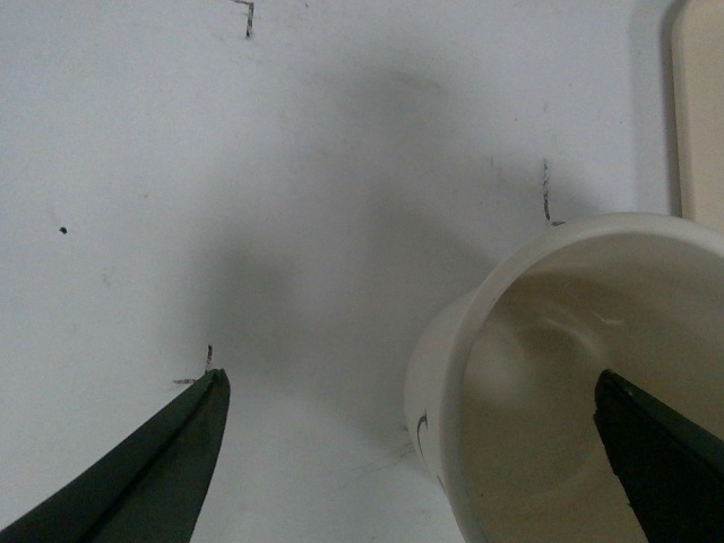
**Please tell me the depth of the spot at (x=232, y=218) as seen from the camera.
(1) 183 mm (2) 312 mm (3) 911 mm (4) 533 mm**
1

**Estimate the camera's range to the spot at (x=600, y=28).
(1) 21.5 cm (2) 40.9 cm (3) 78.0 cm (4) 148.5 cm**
1

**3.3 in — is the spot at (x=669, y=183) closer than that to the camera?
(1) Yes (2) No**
2

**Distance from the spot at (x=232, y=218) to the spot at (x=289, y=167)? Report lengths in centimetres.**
3.1 cm.

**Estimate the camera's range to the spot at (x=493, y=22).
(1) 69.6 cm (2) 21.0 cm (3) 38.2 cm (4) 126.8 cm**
2

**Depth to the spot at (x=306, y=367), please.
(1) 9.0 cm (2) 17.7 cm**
2

